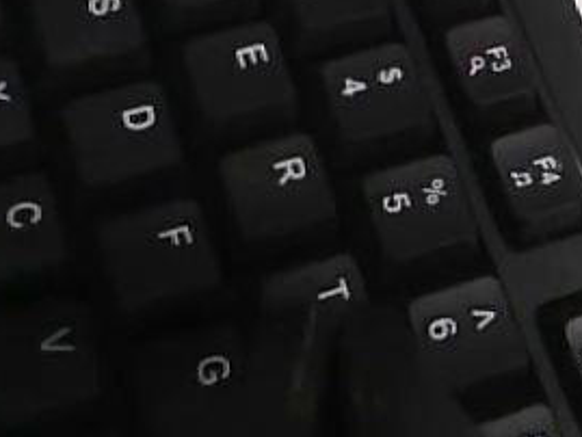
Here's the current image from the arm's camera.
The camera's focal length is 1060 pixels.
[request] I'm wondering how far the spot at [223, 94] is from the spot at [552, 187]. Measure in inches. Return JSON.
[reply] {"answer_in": 2.0}
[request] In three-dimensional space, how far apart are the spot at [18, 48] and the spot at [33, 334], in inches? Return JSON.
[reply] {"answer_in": 1.7}
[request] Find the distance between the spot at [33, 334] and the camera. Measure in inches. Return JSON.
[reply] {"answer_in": 5.7}
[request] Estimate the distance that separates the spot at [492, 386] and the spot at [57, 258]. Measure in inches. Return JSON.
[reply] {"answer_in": 2.5}
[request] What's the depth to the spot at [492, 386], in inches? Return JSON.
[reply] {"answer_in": 5.9}
